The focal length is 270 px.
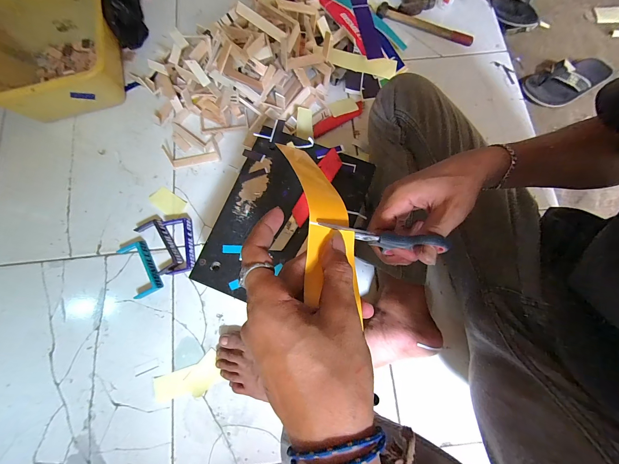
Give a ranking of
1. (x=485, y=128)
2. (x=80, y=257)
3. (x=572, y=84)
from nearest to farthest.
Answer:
(x=80, y=257) < (x=485, y=128) < (x=572, y=84)

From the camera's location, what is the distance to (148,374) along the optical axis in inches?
19.97

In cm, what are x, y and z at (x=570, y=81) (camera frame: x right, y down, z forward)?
(69.0, -40.0, 72.7)

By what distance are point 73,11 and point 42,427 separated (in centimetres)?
84.2

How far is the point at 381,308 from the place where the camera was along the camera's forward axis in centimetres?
48.4

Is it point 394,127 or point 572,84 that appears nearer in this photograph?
point 394,127

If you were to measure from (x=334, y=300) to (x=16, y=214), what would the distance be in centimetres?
74.2

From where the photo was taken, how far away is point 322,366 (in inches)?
5.63

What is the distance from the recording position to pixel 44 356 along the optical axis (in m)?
0.515

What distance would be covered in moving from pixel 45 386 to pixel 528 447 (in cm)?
72.9

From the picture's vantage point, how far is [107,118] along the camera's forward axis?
622 mm

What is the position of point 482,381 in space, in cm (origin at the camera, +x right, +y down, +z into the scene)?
(21.6, 18.7, 34.5)

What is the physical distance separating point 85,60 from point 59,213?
13.95 inches

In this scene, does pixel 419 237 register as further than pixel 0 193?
No

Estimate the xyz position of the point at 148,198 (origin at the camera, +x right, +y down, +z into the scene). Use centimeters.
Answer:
(-33.9, -7.1, 58.0)

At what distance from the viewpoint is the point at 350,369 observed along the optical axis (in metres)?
0.145

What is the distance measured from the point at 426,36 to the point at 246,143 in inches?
19.81

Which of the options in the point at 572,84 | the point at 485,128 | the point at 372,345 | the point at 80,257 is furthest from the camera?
the point at 572,84

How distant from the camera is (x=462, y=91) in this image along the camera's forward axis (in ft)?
2.082

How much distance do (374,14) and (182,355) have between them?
858 mm

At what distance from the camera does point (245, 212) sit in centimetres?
43.3

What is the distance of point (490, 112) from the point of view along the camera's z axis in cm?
62.1

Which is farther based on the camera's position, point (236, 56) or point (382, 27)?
point (382, 27)
